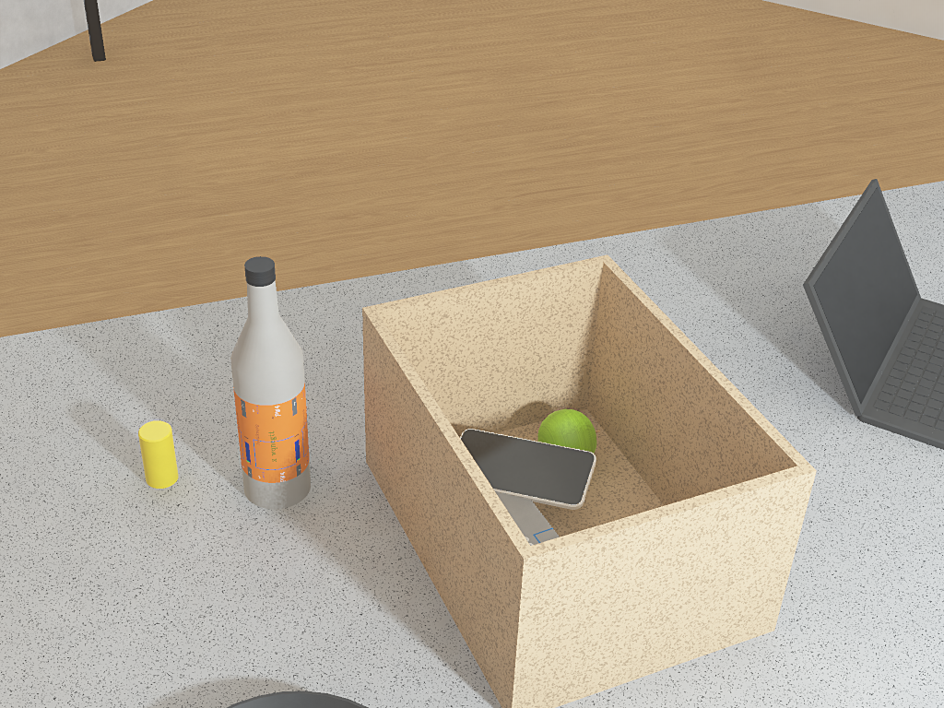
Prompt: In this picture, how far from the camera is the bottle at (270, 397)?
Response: 4.3 ft.

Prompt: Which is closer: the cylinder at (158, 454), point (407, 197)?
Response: The cylinder at (158, 454).

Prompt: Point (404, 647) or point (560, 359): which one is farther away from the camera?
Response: Point (560, 359).

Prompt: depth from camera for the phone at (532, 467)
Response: 4.6 ft.

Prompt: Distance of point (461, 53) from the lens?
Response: 13.3 ft.

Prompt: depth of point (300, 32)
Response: 13.6 ft.

